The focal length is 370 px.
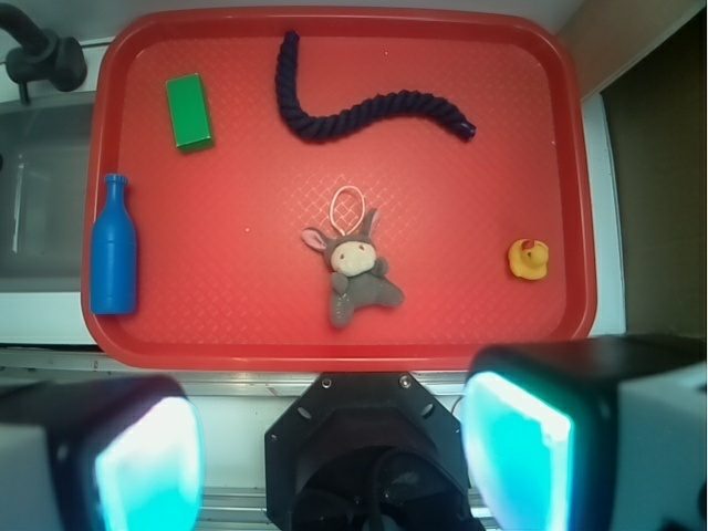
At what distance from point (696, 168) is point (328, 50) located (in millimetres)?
296

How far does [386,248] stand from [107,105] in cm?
25.7

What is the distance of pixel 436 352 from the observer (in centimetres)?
28.5

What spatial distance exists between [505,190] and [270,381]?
247 mm

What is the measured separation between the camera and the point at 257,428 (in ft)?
0.921

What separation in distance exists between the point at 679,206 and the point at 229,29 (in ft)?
1.256

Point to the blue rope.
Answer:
(364,113)

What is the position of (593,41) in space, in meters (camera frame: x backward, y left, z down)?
(-0.273, -0.211, -0.188)

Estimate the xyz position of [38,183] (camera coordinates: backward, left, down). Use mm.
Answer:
(-290, 253, -74)

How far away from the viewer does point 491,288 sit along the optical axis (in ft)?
0.970

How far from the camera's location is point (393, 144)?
30.1 cm

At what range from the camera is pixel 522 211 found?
301 mm

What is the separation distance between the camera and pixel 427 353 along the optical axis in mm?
283

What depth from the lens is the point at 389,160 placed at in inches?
11.80

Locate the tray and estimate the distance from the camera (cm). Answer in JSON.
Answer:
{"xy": [332, 347], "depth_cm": 28.5}

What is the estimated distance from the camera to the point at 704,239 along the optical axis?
0.748 ft
